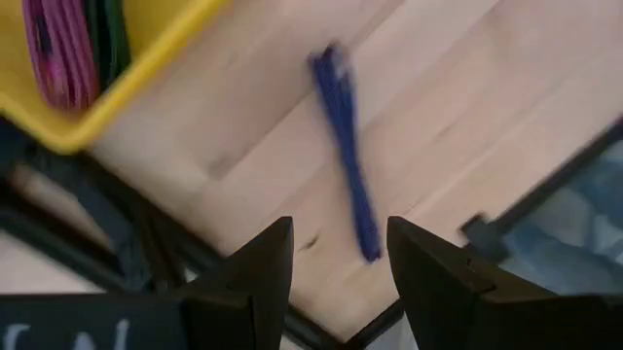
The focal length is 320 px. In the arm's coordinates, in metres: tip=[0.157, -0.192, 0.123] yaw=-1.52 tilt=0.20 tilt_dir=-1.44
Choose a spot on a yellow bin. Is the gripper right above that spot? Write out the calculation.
Yellow bin: at (165, 35)
Going straight down, the gripper lands at: (292, 145)
Offset right in the picture ≈ -0.065 m
Offset up in the picture ≈ 0.070 m
Picture right, in the arm's axes = (cos(yaw), sin(yaw)) = (cos(-1.52), sin(-1.52)) = (0.051, -0.999)
Picture up, in the arm's axes = (-sin(yaw), cos(yaw)) = (0.999, 0.051)
Move = offset right × picture right + offset up × picture up = -0.065 × (0.051, -0.999) + 0.070 × (0.999, 0.051) = (0.067, 0.069) m
New position = tip + move = (0.157, -0.192) + (0.067, 0.069) = (0.224, -0.123) m
Distance to move = √(0.067² + 0.069²) = 0.096 m
Lined up (within 0.02 m)? 0.096 ≥ 0.02, so no
